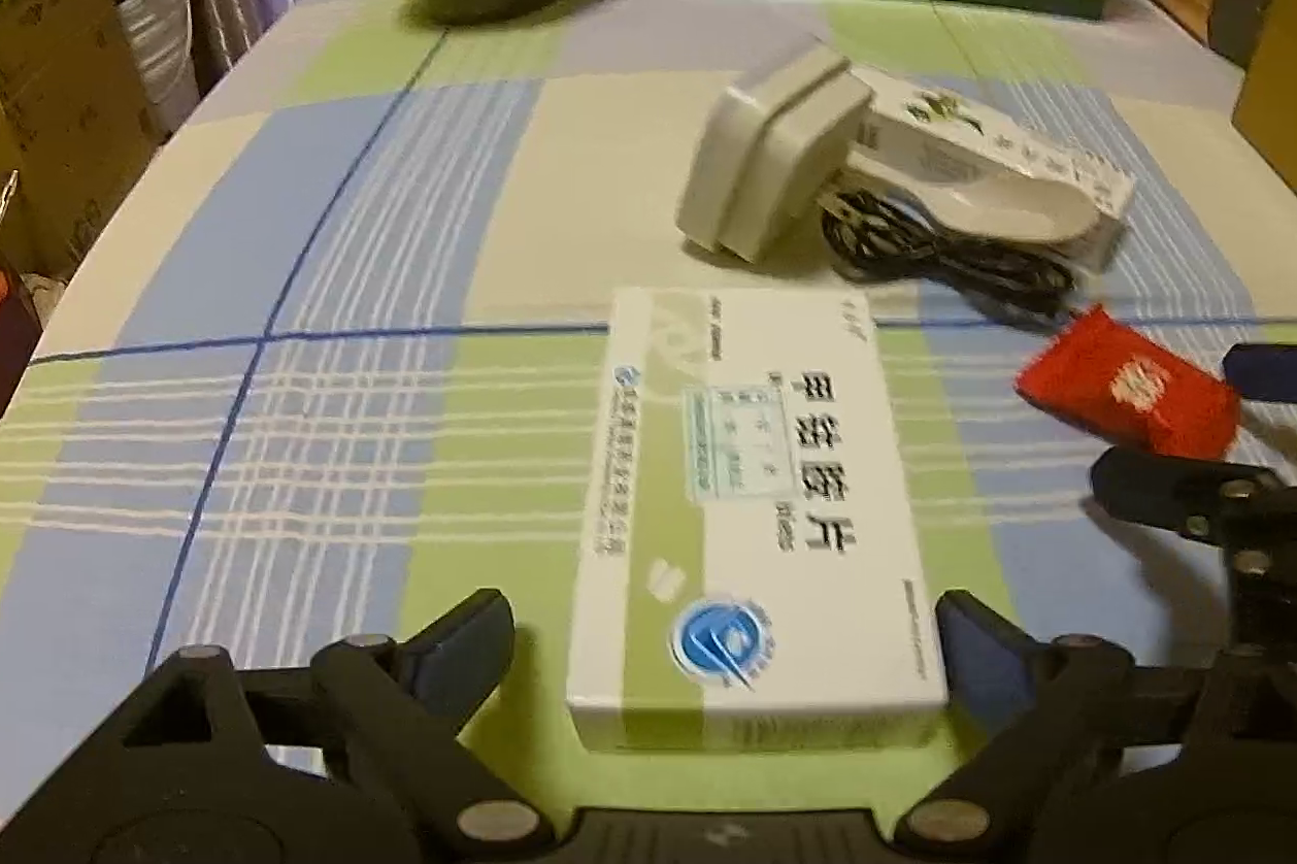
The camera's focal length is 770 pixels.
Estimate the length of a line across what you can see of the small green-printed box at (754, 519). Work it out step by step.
Actual span ≈ 6.5 cm
Edges: (585, 519), (911, 519)
Span in the image = 911 − 585 = 326 px
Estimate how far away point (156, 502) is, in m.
0.18
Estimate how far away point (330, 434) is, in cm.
19.9
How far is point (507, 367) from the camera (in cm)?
21.7
